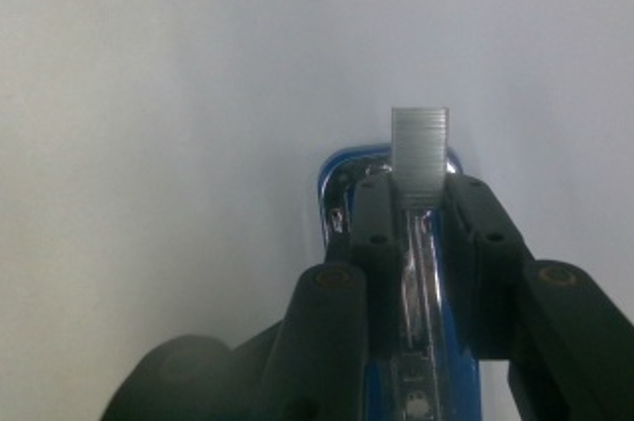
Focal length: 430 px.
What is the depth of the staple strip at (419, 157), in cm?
10.4
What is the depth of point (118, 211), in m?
0.179
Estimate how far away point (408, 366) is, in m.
0.135
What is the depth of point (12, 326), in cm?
18.1
